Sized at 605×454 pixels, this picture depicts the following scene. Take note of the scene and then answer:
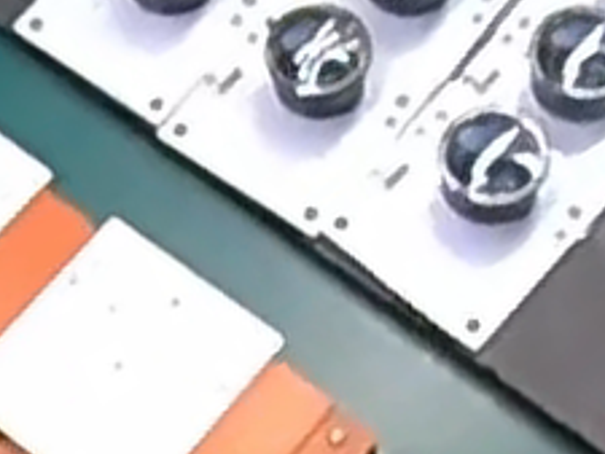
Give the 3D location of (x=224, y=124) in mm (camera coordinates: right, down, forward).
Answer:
(-17, -23, 422)

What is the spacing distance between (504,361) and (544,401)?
0.039 ft

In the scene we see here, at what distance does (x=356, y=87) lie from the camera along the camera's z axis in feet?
1.38

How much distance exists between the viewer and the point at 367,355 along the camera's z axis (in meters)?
0.41

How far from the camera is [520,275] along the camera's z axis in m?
0.40

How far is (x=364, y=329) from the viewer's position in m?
0.41

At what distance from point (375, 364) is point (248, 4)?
0.295 ft

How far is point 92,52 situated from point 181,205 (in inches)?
1.70

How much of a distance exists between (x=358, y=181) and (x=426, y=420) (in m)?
0.05

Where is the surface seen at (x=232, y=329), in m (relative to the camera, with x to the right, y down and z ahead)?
(-0.014, 0.020, 0.370)

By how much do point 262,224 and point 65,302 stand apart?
2.26 inches

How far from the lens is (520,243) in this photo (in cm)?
40.7

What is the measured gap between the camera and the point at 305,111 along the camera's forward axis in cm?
42.1

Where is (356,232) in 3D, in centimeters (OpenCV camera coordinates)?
(1.1, 0.1, 40.9)

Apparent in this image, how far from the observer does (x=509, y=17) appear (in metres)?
0.43

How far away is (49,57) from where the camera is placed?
0.43m

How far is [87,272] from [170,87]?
67mm

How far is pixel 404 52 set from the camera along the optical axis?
42.7 cm
